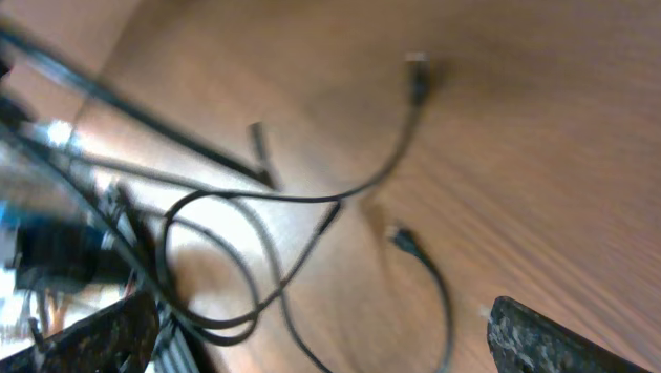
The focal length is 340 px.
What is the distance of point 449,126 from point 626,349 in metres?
0.215

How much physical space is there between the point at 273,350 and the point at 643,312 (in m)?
0.327

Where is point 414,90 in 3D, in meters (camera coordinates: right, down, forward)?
(0.090, -0.102, 0.363)

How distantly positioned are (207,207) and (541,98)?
428mm

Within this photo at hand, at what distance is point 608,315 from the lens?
24.0 cm

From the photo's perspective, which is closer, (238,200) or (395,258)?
(395,258)

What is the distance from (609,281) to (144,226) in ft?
1.993

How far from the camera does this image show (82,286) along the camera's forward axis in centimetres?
43.3

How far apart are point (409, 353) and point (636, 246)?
19.1 cm

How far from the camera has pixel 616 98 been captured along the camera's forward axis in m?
0.269

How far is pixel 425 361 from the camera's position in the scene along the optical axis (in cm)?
29.5

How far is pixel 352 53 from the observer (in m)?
0.421

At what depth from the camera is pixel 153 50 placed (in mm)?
705

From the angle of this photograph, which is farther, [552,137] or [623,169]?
[552,137]

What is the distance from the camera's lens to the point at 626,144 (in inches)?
10.16

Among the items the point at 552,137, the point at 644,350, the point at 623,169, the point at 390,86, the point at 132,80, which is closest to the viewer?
the point at 644,350

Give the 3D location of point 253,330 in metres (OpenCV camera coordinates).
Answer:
(-0.091, 0.170, 0.399)

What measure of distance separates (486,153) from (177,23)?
65.4cm

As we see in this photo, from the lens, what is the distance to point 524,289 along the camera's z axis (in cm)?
27.0

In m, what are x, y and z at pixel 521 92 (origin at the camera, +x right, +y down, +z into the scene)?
(0.173, -0.084, 0.307)

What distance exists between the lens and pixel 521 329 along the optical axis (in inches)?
3.18

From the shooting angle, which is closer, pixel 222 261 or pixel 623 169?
pixel 623 169

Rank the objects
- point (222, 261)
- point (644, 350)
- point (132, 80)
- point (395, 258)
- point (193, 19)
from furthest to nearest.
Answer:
1. point (132, 80)
2. point (193, 19)
3. point (222, 261)
4. point (395, 258)
5. point (644, 350)
